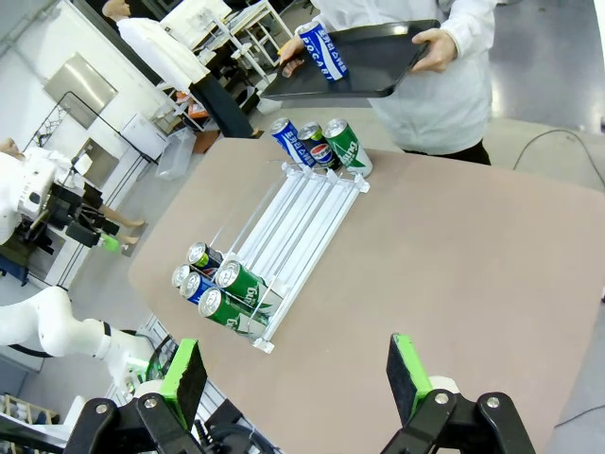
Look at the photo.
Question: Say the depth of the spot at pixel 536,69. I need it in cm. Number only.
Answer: 155.0

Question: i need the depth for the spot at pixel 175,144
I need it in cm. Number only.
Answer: 333.2

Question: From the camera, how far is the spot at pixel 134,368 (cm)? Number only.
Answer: 92.7

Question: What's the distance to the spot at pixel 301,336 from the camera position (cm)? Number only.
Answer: 65.9

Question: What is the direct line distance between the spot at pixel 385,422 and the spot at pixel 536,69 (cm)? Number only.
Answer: 214.5

